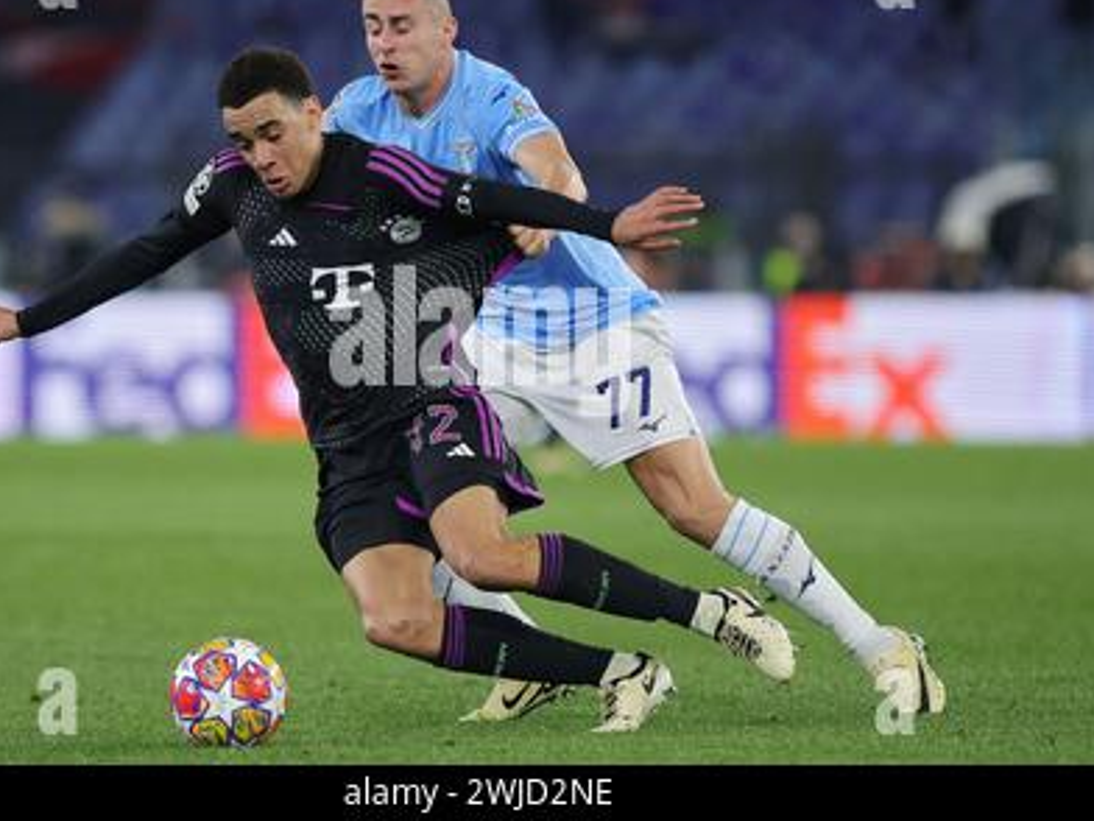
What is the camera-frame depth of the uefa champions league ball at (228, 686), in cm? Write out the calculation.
Edges: (168, 691), (288, 691)
Actual size across the view ≈ 31.5 cm
Apparent size = 288 - 168 = 120 px
Focal length ≈ 5280 px
Distance from the camera = focal length · actual size / apparent size = 5280 · 31.5 / 120 = 1386.0 cm
